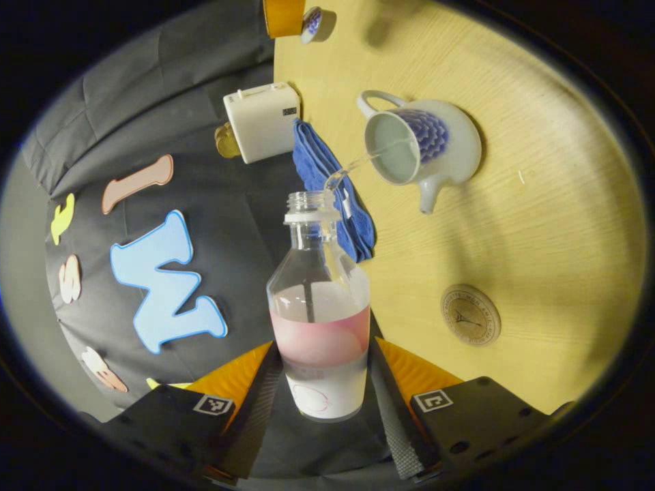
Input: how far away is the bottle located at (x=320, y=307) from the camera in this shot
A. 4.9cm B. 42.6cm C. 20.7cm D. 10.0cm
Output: D.
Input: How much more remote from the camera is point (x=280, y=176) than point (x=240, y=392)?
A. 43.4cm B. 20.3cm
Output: A.
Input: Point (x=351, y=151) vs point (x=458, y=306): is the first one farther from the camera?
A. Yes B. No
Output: A.
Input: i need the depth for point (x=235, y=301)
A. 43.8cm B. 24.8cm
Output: A.
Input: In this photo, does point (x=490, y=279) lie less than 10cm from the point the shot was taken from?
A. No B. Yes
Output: A.
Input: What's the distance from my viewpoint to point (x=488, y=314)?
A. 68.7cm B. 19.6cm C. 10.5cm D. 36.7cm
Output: B.
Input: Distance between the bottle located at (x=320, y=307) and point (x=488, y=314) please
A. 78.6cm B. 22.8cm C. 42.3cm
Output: B.
